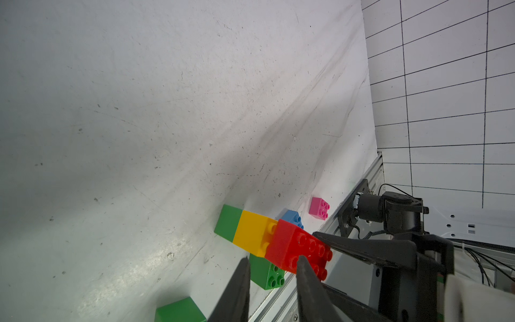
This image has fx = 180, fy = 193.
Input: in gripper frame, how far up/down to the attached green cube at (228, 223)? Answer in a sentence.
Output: The TCP, moving up or down in the gripper's own frame to center on the attached green cube at (228, 223), needs to go 5.3 centimeters down.
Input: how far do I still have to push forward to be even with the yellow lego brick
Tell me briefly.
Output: 5.8 centimeters or so.
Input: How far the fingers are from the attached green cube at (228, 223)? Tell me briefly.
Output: Around 10.6 centimeters to the attached green cube at (228, 223).
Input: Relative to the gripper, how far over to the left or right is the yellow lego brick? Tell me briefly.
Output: 0.9 centimeters to the left, roughly.
